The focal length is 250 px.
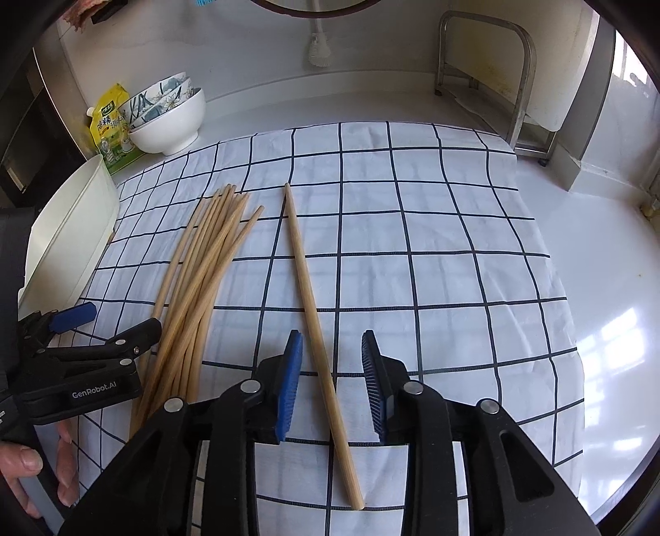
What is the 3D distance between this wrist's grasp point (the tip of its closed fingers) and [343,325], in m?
0.022

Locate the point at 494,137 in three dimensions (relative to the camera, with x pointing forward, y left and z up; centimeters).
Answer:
(19.3, -17.0, 15.1)

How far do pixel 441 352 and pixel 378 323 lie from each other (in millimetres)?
41

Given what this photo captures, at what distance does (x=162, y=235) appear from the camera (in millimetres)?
208

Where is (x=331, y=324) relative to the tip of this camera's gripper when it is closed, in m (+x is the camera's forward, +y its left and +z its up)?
(0.019, 0.001, 0.011)

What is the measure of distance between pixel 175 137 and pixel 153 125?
4.4 cm

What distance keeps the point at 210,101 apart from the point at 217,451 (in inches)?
19.11

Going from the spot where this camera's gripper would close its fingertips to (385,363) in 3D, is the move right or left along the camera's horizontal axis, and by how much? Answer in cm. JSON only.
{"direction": "right", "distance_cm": 2.0}

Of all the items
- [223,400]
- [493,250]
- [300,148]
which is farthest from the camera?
[300,148]

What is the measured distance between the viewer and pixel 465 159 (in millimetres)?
194

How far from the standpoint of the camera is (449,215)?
17.8 cm

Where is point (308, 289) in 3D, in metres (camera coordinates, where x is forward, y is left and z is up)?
(0.159, 0.014, -0.005)

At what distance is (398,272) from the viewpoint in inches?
6.26

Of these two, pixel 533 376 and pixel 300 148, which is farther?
pixel 300 148

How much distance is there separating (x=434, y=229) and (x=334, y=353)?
0.113m

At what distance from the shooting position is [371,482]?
10.0cm

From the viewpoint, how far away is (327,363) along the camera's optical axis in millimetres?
136

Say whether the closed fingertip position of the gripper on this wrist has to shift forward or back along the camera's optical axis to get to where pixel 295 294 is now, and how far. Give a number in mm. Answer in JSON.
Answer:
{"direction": "forward", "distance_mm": 32}

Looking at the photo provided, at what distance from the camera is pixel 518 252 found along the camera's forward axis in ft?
0.504

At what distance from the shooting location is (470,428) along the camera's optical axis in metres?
0.063

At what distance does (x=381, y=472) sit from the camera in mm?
102

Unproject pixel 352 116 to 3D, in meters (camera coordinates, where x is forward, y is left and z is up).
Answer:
(0.287, -0.027, 0.220)

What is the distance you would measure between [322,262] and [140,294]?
16.1 cm

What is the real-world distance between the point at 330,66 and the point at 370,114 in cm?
13.4

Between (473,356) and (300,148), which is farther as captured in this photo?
(300,148)

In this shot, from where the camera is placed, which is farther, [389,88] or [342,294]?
[389,88]

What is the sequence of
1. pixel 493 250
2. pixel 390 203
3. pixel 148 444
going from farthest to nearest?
pixel 390 203
pixel 493 250
pixel 148 444
